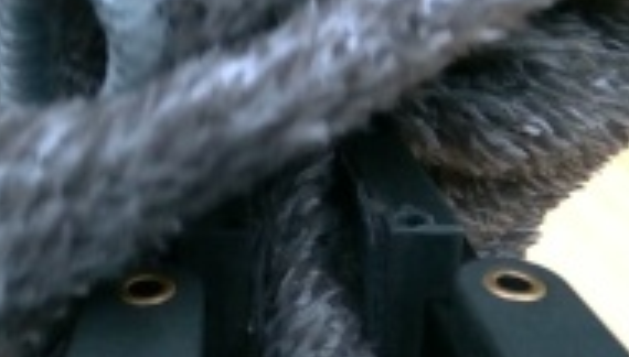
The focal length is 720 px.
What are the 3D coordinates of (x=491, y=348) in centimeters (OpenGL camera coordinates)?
(1.5, -1.4, -6.6)

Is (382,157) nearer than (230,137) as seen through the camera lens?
No

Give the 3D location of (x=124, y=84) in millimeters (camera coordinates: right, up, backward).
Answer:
(-18, 9, -66)

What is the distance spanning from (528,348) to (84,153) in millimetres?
42

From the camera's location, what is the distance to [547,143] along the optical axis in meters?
0.101

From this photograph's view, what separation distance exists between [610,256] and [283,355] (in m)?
0.220

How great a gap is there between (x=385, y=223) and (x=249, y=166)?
0.016 meters

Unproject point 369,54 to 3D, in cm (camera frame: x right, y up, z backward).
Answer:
(0.5, 1.2, -7.1)

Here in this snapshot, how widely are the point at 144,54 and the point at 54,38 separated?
1.3cm

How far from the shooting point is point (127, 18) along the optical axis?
6.5 centimetres

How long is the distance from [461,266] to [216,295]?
0.025m

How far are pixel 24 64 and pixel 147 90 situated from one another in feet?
0.053

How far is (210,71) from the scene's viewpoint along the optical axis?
2.60 inches

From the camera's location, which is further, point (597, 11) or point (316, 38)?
point (597, 11)

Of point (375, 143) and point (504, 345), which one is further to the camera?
point (375, 143)

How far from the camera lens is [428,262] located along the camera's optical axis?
0.247 ft

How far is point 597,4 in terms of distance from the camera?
0.096 metres

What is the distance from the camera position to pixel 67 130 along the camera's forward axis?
6.2 cm

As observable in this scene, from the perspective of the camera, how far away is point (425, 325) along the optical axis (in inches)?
3.01

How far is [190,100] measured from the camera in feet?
0.212

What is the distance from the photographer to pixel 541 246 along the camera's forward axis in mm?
268
